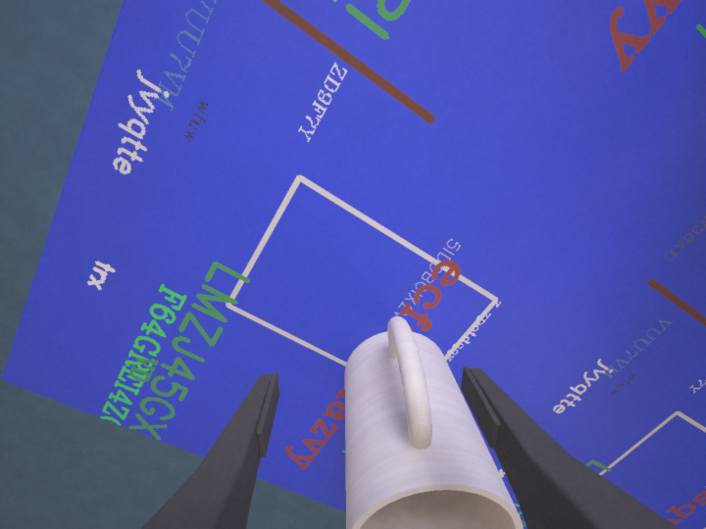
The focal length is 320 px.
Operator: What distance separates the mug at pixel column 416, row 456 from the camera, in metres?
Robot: 0.133
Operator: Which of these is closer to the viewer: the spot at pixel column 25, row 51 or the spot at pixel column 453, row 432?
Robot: spot at pixel column 453, row 432
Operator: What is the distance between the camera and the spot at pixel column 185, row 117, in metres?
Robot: 0.169
